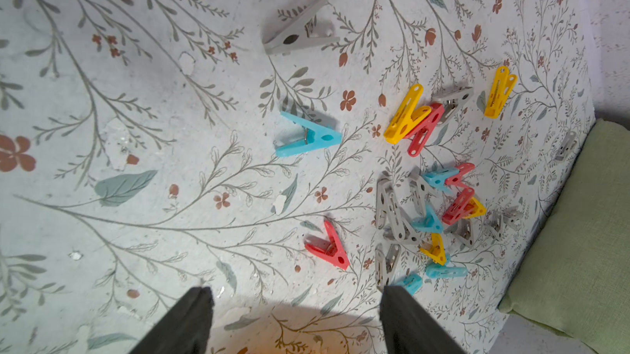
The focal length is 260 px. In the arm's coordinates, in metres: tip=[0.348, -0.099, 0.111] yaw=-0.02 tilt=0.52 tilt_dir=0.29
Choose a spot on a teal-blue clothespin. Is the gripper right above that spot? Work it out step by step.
Teal-blue clothespin: pixel (322, 136)
Spot straight below the gripper: (230, 185)
Offset right in the picture ≈ 0.068 m
Offset up in the picture ≈ 0.027 m
Picture right, in the arm's axes = (cos(yaw), sin(yaw)) = (cos(-0.02), sin(-0.02)) = (1.000, -0.020)
Picture up, in the arm's axes = (-sin(yaw), cos(yaw)) = (0.020, 1.000)
Move = offset right × picture right + offset up × picture up = 0.068 × (1.000, -0.020) + 0.027 × (0.020, 1.000) = (0.069, 0.026) m
New position = tip + move = (0.348, -0.099) + (0.069, 0.026) = (0.417, -0.073) m
Length of the move = √(0.069² + 0.026²) = 0.074 m
Lined up (within 0.02 m)? 0.074 ≥ 0.02, so no
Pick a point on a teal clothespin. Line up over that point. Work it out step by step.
Teal clothespin: pixel (436, 270)
Spot straight below the gripper: (230, 185)
Offset right in the picture ≈ 0.256 m
Offset up in the picture ≈ -0.171 m
Picture right, in the arm's axes = (cos(yaw), sin(yaw)) = (cos(-0.02), sin(-0.02)) = (1.000, -0.020)
Picture up, in the arm's axes = (-sin(yaw), cos(yaw)) = (0.020, 1.000)
Move = offset right × picture right + offset up × picture up = 0.256 × (1.000, -0.020) + (-0.171) × (0.020, 1.000) = (0.253, -0.176) m
New position = tip + move = (0.348, -0.099) + (0.253, -0.176) = (0.601, -0.275) m
Length of the move = √(0.253² + (-0.176)²) = 0.308 m
Lined up already (within 0.02 m)? 0.308 ≥ 0.02, so no
